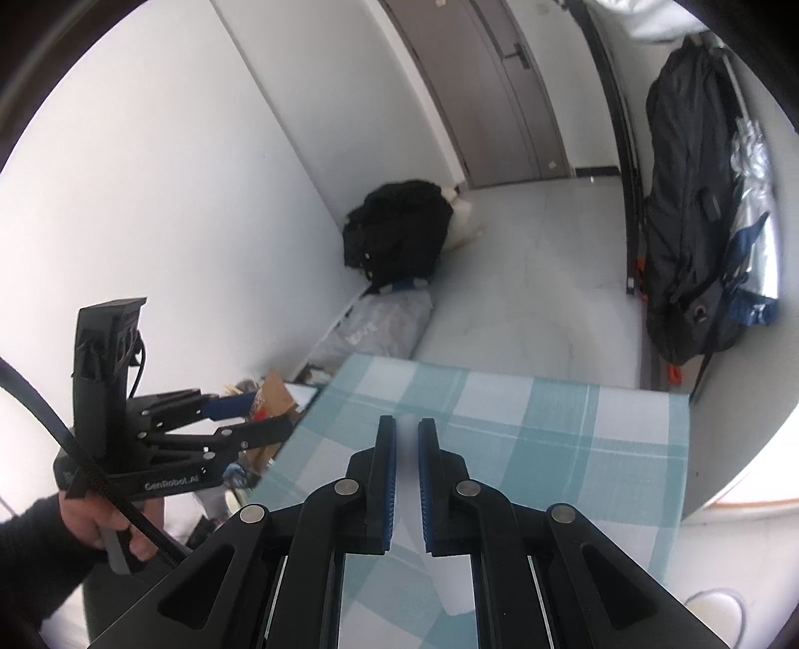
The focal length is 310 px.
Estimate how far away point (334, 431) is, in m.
0.369
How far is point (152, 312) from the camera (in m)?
0.687
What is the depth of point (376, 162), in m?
1.459
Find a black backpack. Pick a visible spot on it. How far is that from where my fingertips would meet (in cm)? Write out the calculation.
Where the fingertips would meet: at (410, 432), depth ≈ 12.9 cm
Black backpack: at (395, 235), depth ≈ 107.5 cm
Ahead = object depth - fingertip depth = 107.5 - 12.9 = 94.6 cm
Right of the fingertips ≈ -4.6 cm
Down from the fingertips ≈ -44.6 cm
Total distance = √(ahead² + right² + down²) = √(94.6² + (-4.6)² + (-44.6)²) = 104.7 cm
